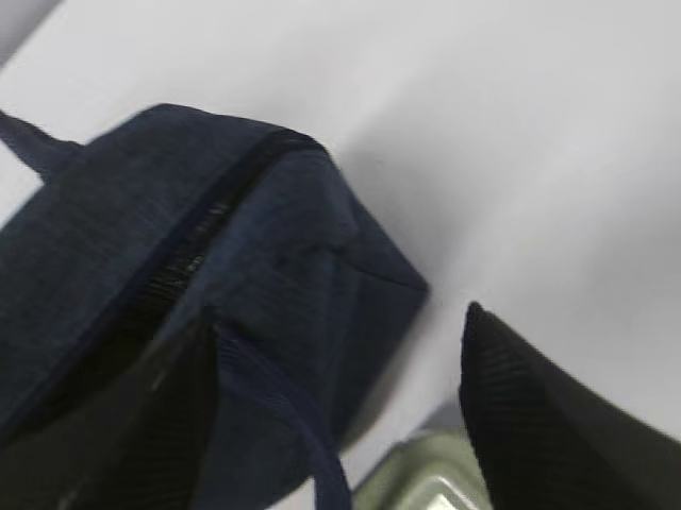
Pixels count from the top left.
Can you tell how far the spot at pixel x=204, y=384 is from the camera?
The depth is 10.9 cm.
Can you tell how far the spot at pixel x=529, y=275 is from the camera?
The depth is 30.9 cm.
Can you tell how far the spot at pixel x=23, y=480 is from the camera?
The depth is 6.2 cm.
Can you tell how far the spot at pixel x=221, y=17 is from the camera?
The depth is 50.1 cm.
